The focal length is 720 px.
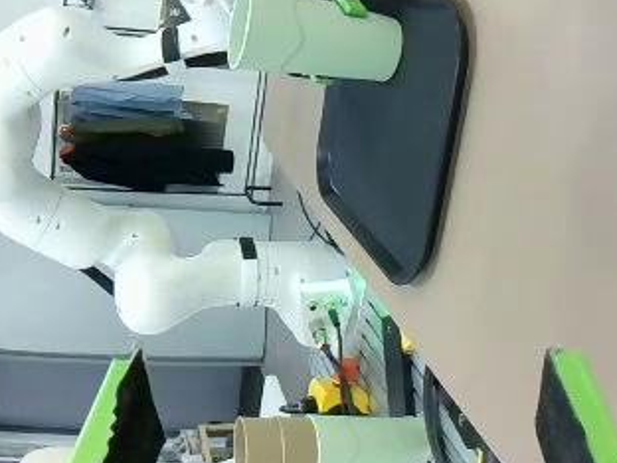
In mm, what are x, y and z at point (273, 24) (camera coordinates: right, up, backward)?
(-32, 185, -627)

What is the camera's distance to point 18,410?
16.947ft

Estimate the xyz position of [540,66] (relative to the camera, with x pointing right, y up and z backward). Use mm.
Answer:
(158, 111, -462)

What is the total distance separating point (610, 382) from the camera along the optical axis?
386mm

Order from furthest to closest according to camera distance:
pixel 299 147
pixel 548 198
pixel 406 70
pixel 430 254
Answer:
pixel 299 147 → pixel 406 70 → pixel 430 254 → pixel 548 198

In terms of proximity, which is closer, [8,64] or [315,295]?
[8,64]

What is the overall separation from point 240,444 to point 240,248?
0.382 m

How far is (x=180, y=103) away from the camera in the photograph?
14.761 ft

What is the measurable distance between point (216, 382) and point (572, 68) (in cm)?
537.8

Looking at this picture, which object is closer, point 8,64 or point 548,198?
point 548,198

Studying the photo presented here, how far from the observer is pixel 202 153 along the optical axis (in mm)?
4582

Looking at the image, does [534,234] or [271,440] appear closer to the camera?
[534,234]

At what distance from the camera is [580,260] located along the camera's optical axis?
1.376 feet

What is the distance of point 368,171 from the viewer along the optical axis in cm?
75.6

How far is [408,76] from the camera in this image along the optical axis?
662 mm

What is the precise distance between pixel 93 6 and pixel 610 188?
14.567 ft

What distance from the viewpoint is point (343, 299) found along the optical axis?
3.793ft

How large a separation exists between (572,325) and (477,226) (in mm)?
137

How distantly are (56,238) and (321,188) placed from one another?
43.4cm

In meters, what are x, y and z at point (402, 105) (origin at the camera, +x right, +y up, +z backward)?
(0.090, 0.119, -0.675)

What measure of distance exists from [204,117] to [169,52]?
3710 millimetres

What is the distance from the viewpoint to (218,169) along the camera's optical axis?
15.221ft

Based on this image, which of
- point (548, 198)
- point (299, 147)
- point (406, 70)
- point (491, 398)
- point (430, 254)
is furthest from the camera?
point (299, 147)
